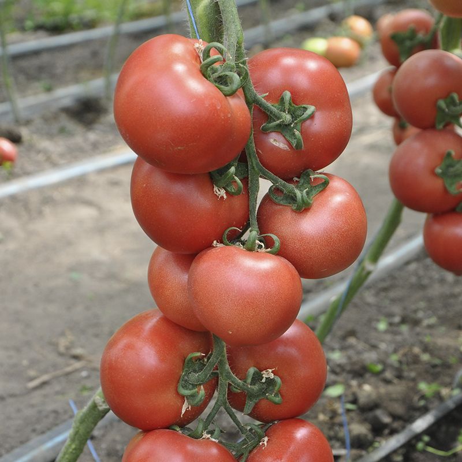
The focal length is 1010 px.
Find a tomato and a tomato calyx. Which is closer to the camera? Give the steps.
Tomato: pixel (177, 109), depth ≈ 50.9 cm
Tomato calyx: pixel (300, 191), depth ≈ 56.1 cm
Comparison: 50.9 < 56.1
Closer to the camera: tomato
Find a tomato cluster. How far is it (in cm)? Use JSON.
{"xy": [233, 268], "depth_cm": 53.6}
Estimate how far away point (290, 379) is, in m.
0.612
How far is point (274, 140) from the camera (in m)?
0.558
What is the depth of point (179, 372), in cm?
59.6
